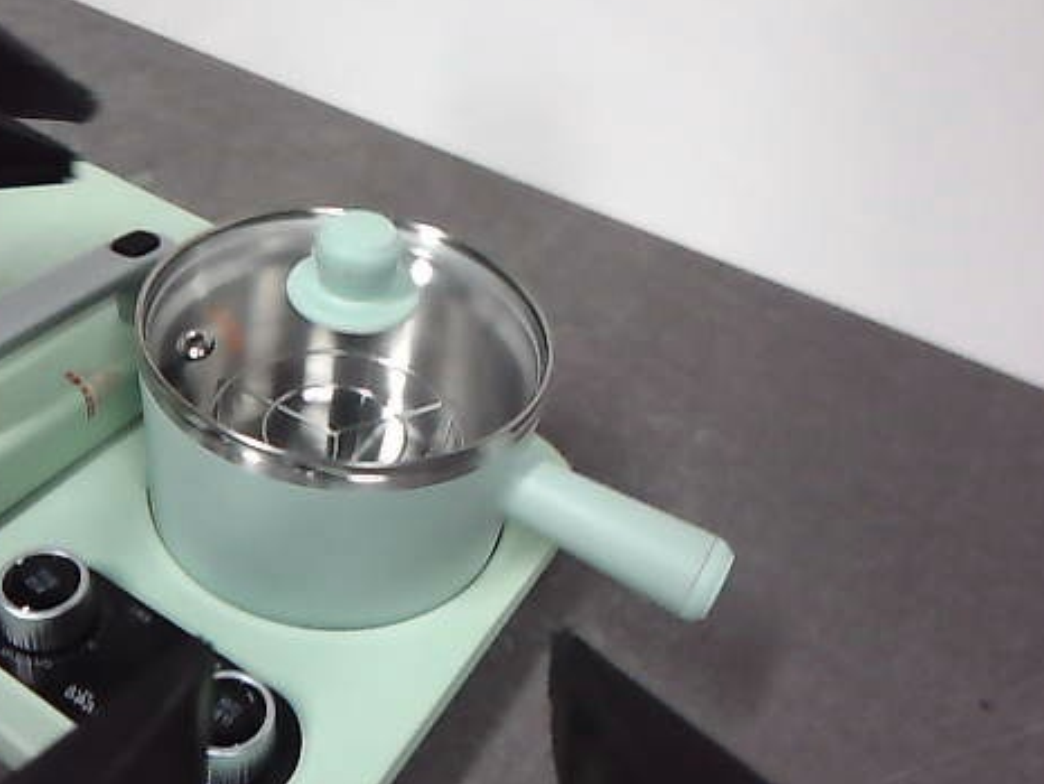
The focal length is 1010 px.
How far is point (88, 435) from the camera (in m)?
0.428
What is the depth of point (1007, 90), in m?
0.590
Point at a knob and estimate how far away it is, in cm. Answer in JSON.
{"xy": [43, 588], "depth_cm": 35.9}
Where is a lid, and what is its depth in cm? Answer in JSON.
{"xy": [319, 316], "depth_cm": 35.5}
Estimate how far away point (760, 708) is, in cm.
44.9
